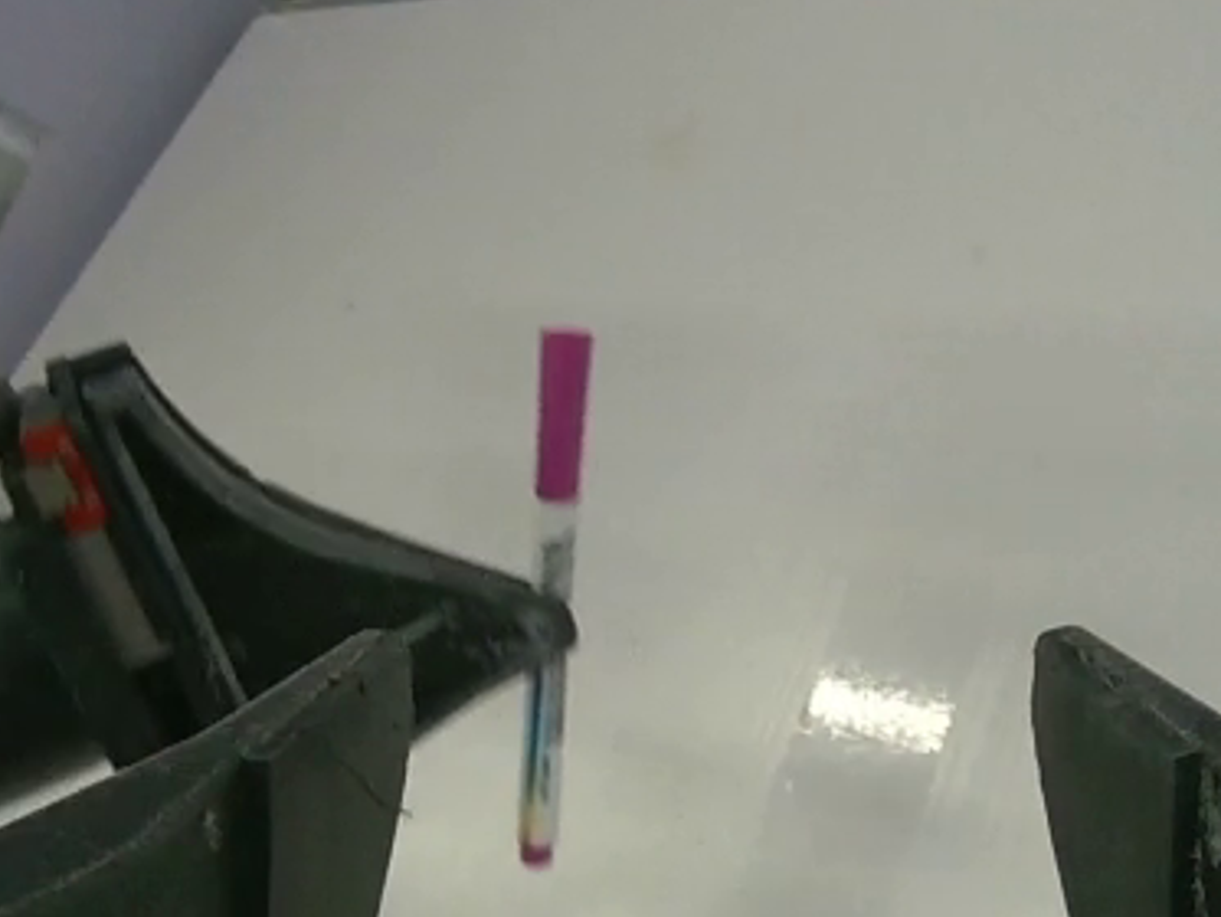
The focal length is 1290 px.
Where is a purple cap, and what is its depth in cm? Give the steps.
Pixel: (564, 348)
Edges: (558, 503), (567, 333)
Size in pixels = √((567 - 558)² + (503 - 333)²) = 170 px
Physical size ≈ 4.0 cm
Distance from the camera = focal length × physical size / size in pixels = 1290 × 4.0 / 170 = 30.4 cm
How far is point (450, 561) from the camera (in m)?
0.300
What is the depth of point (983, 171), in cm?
49.7
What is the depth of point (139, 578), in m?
0.237
